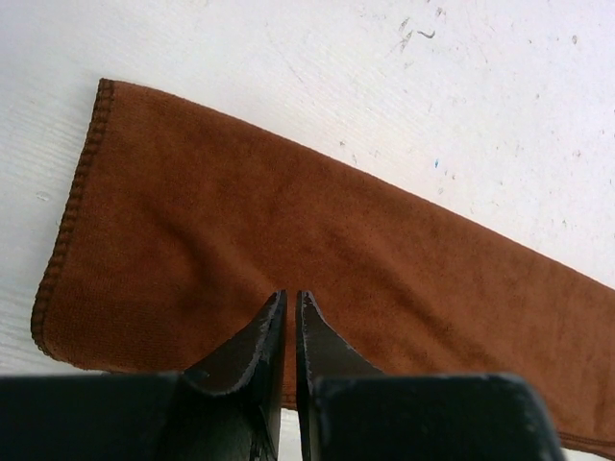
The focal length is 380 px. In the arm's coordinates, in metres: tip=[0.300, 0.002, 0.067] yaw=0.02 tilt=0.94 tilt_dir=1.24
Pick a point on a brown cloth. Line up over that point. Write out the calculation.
Brown cloth: at (199, 213)
Going straight down, the gripper lands at: (253, 282)
Gap right in the picture ≈ -0.027 m
Gap up in the picture ≈ 0.035 m
Picture right, in the arm's axes = (cos(yaw), sin(yaw)) = (cos(0.02), sin(0.02)) = (1.000, 0.020)
Picture up, in the arm's axes = (-sin(yaw), cos(yaw)) = (-0.020, 1.000)
Move = gap right · picture right + gap up · picture up = -0.027 · (1.000, 0.020) + 0.035 · (-0.020, 1.000) = (-0.028, 0.034) m
New position = tip + move = (0.300, 0.002) + (-0.028, 0.034) = (0.272, 0.036) m
Length of the move = √((-0.028)² + 0.034²) = 0.044 m
Lined up already (within 0.02 m)? 0.044 ≥ 0.02, so no
